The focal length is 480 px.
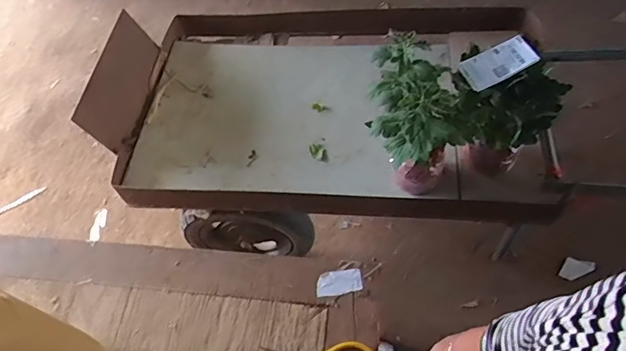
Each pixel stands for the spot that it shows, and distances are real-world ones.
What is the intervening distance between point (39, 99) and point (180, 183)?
124.9cm

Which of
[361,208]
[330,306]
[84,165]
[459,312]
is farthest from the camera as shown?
[84,165]

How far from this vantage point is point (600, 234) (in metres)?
1.272

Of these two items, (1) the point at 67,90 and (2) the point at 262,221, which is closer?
(2) the point at 262,221

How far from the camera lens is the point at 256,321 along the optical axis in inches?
34.24

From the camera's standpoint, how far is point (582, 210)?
1136 millimetres

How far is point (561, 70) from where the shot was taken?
1.534 metres

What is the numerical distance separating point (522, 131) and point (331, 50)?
28.00 inches

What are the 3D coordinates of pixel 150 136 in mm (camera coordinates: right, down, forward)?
(-469, -114, 1403)

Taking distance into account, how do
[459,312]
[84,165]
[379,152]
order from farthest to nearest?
[84,165], [459,312], [379,152]

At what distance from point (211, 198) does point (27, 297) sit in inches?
17.79

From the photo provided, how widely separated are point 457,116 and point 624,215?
507 millimetres

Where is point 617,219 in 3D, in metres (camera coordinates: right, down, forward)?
(0.740, 0.107, 1.171)

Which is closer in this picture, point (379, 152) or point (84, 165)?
point (379, 152)

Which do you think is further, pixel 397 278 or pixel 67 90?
pixel 67 90

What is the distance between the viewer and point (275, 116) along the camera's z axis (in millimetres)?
1417

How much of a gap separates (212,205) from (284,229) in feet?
0.749

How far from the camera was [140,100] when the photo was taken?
1.414 m

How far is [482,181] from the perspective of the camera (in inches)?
48.10

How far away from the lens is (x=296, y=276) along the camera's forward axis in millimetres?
889

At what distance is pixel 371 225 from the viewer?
1.738 metres

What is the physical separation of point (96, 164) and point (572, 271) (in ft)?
5.853

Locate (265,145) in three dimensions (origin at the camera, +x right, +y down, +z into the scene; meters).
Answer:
(-0.130, -0.082, 1.311)
